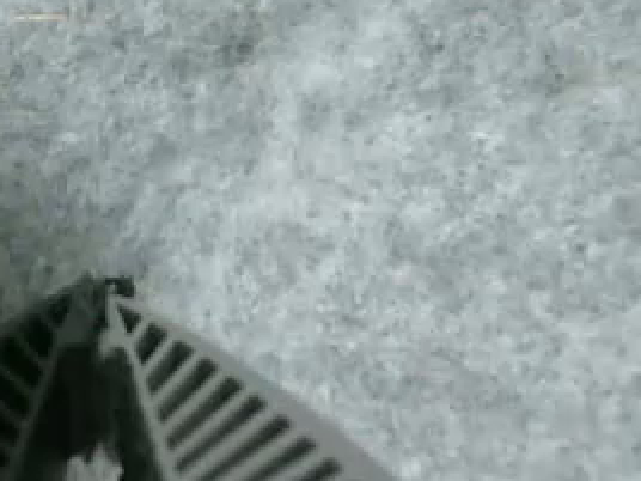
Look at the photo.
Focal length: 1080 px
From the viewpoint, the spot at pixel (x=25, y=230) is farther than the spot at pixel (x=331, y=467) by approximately 37mm.
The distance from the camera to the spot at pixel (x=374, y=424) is 135mm.
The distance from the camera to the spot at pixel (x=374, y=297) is 135mm.
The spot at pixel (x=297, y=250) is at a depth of 134mm.
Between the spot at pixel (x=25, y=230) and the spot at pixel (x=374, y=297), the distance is 44mm.
